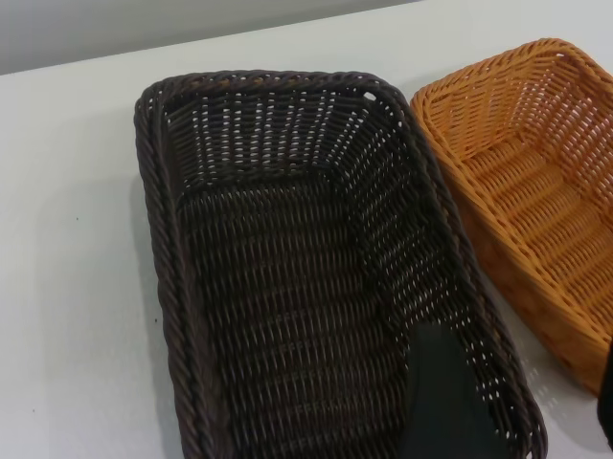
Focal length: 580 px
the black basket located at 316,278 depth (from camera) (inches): 18.1
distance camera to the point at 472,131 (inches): 21.4
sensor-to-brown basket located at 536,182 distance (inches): 22.1
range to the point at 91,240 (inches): 17.7
